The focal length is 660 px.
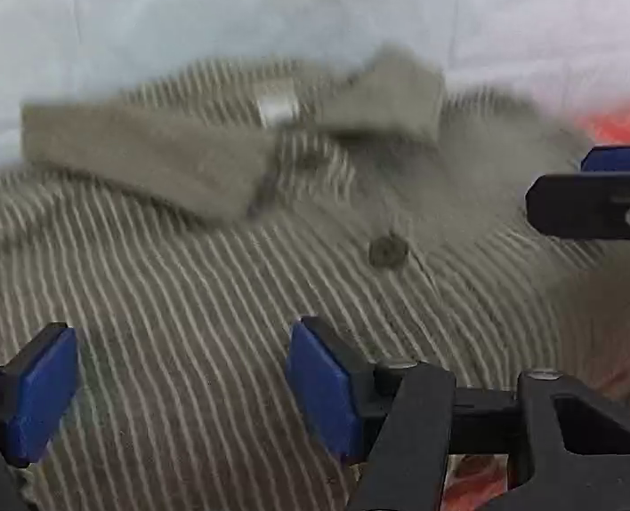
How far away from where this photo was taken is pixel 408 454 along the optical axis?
0.08 metres

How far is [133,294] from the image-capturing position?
18.2cm

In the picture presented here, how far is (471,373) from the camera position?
0.17m

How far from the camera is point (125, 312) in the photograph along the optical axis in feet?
0.58

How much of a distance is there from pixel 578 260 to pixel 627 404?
2.56 inches

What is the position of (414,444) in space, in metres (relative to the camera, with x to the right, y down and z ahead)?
(0.014, 0.025, 0.085)

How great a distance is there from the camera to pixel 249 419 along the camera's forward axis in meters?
0.16

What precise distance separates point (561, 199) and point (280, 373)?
8.9 centimetres

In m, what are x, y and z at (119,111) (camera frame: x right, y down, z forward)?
(-0.068, -0.050, 0.222)

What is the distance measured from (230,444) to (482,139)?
154 millimetres

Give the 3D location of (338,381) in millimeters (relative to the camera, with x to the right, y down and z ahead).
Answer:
(4, 21, 112)

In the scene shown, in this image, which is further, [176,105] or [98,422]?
[176,105]

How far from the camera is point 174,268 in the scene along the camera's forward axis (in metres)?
0.19

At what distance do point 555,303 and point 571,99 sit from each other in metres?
0.27

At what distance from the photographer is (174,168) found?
206mm

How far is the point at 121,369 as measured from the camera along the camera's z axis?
0.17 m

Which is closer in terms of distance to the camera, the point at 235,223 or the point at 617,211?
the point at 617,211

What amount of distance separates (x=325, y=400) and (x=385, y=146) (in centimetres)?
12.7

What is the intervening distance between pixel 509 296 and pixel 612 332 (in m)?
0.05

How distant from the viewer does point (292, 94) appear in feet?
0.82

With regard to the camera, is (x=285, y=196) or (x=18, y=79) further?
(x=18, y=79)

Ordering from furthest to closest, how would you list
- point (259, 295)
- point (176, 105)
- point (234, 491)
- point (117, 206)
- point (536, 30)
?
1. point (536, 30)
2. point (176, 105)
3. point (117, 206)
4. point (259, 295)
5. point (234, 491)

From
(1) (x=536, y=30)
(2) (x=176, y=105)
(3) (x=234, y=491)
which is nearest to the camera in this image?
(3) (x=234, y=491)
